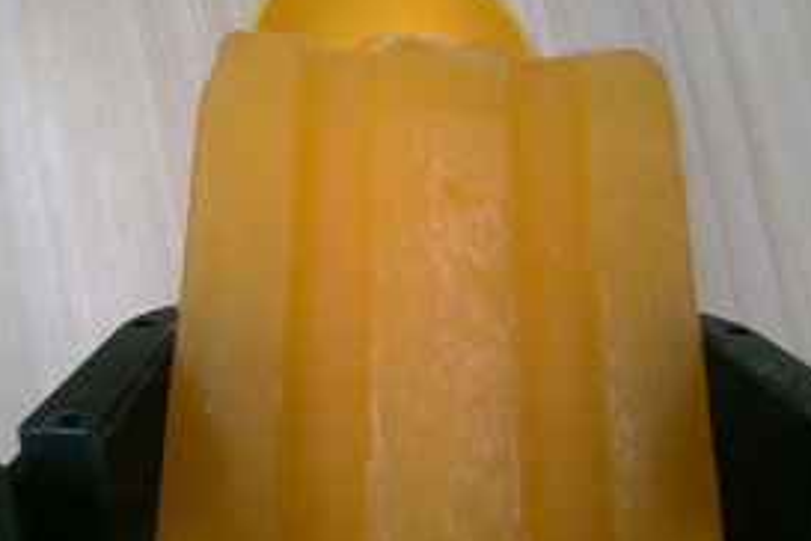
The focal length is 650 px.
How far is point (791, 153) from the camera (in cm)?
20.7
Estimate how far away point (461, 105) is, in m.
0.081
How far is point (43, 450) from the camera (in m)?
0.064
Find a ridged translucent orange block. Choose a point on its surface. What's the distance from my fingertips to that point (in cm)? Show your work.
Where the fingertips would meet: pixel (415, 331), depth ≈ 11.2 cm
Ridged translucent orange block: pixel (435, 370), depth ≈ 7.5 cm
Ahead = object depth − fingertip depth = 7.5 − 11.2 = -3.7 cm
Right of the fingertips ≈ -0.1 cm
Down from the fingertips ≈ 0.2 cm
Total distance = √(ahead² + right² + down²) = √((-3.7)² + (-0.1)² + 0.2²) = 3.7 cm
